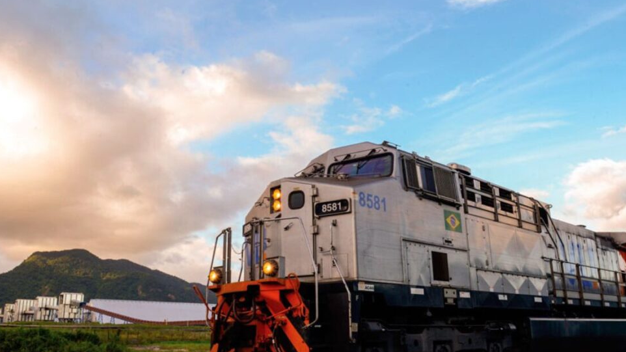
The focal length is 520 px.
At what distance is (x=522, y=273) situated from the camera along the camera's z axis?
10528 mm

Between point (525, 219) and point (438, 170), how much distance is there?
142 inches

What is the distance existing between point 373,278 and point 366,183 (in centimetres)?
139

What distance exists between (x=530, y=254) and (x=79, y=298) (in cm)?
6465

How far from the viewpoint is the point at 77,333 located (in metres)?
17.7

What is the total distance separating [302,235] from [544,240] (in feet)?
23.0

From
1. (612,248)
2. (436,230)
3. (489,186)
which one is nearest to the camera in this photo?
(436,230)

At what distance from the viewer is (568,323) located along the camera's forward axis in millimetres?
11284

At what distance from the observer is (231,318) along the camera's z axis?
23.0ft

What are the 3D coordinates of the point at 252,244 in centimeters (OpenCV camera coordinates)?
(-88, 100, 757)

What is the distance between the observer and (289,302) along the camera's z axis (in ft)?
21.6

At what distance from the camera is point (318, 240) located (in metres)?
7.43

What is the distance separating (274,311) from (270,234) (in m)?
1.45

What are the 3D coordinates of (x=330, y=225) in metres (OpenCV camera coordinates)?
(0.25, 0.71, 7.40)

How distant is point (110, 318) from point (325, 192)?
192 ft

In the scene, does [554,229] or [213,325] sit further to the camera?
[554,229]

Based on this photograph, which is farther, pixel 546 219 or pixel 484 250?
pixel 546 219

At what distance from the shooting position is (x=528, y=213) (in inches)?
461

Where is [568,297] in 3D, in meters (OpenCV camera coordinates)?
(5.85, 2.78, 12.01)

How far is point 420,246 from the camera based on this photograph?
8.25m

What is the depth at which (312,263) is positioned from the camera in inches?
277

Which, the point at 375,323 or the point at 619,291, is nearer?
the point at 375,323

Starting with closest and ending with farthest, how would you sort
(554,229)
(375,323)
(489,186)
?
(375,323) < (489,186) < (554,229)
